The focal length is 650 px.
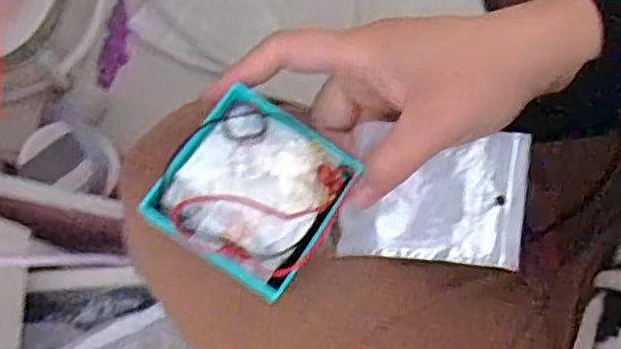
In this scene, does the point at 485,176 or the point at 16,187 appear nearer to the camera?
the point at 485,176

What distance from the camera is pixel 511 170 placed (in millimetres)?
328

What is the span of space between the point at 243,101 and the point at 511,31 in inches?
5.14

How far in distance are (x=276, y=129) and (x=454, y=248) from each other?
111mm

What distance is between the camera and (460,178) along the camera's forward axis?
0.329 metres

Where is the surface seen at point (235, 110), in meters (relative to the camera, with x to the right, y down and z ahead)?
(-0.034, -0.030, 0.307)

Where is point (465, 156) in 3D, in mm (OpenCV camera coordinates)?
(79, -9, 326)

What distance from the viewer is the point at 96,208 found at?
24.15 inches

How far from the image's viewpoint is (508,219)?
13.06 inches

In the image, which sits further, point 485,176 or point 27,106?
point 27,106

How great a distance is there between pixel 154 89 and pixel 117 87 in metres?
0.045

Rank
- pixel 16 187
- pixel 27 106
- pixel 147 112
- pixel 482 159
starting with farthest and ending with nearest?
pixel 147 112 > pixel 27 106 > pixel 16 187 > pixel 482 159

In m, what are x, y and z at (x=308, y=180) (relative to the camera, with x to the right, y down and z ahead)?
(-0.001, 0.003, 0.305)

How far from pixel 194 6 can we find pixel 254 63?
1.951 ft

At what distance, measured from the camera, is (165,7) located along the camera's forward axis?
87.2cm

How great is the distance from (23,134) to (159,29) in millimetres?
213

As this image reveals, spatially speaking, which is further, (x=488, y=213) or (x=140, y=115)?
(x=140, y=115)

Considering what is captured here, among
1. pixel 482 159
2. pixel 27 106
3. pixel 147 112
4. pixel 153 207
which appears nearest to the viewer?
pixel 153 207

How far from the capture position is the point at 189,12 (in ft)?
2.856

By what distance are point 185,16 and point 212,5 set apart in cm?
3.8

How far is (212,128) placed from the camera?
304 mm

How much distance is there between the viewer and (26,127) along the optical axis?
0.787m

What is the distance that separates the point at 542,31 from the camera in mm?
298
